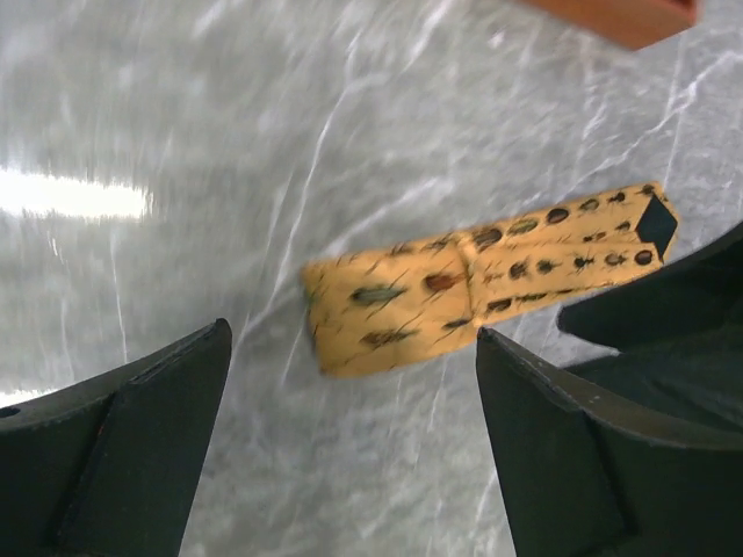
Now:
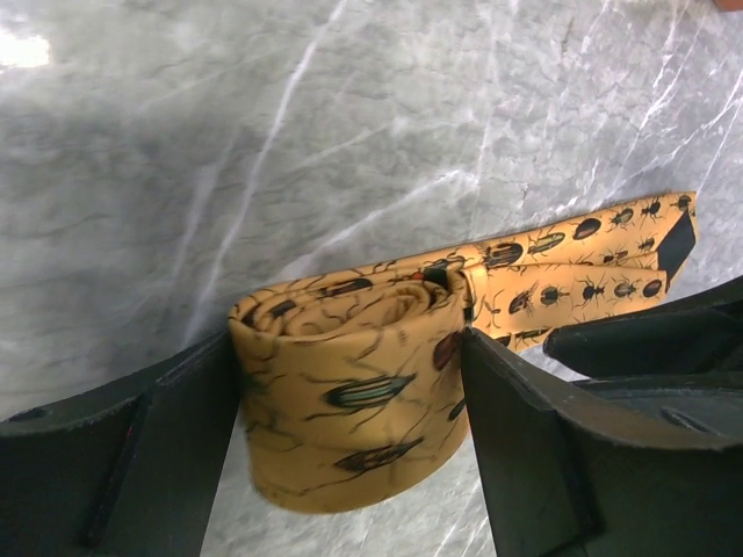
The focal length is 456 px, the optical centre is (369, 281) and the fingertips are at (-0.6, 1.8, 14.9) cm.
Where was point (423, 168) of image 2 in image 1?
[409, 181]
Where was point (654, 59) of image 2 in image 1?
[578, 92]
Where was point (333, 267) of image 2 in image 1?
[361, 245]
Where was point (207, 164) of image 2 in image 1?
[279, 186]
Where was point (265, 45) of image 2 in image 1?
[304, 120]
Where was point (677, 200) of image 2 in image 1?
[641, 189]
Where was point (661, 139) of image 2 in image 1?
[607, 145]
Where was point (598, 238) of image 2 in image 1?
[571, 223]
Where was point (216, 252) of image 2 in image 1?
[288, 236]
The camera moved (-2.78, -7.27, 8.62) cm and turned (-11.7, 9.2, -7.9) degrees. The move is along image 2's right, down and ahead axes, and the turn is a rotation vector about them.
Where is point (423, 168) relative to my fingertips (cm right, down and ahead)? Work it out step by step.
Match in image 1: (409, 181)
Lens distortion: small
Corrected for the turn = (409, 181) rotated by (11.7, -9.2, 7.9) degrees = (357, 80)
Disparity in y = 80 - 168 = -88 px
Pixels from centre = 80 - 281 = -201 px
Depth = (focal length * move down - pixels from centre * move ahead) / disparity = (456 * (-7.27) - (-201) * 8.62) / (-88) = (-3315.12 - (-1732.62)) / (-88) = -1582.5 / (-88) = 18.0 cm
Right of the camera = (x - centre x) * depth / focal length = (423 - 369) * 18.0 / 456 = 2.1 cm
Down from the camera = (y - centre y) * depth / focal length = (168 - 281) * 18.0 / 456 = -4.5 cm
From the fingertips = (right, down, depth) - fingertips = (2.1, -4.5, 18.0) - (-0.6, 1.8, 14.9) = (2.7, -6.3, 3.1) cm
Between the fingers? no
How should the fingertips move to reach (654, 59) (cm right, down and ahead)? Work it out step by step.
Match in image 1: (578, 92)
Lens distortion: small
Corrected for the turn = (578, 92) rotated by (11.7, -9.2, 7.9) degrees = (542, 17)
Disparity in x = 542 - 654 = -112 px
Pixels from centre = 542 - 369 = 173 px
Depth = (focal length * move right - pixels from centre * move ahead) / disparity = (456 * (-2.78) - 173 * 8.62) / (-112) = (-1267.68 - 1491.26) / (-112) = -2758.94 / (-112) = 24.6 cm
Right of the camera ≈ 15.6 cm
Down from the camera ≈ -12.1 cm
From the fingertips = (right, down, depth) - fingertips = (15.6, -12.1, 24.6) - (-0.6, 1.8, 14.9) = (16.2, -13.9, 9.7) cm
Between the fingers? no
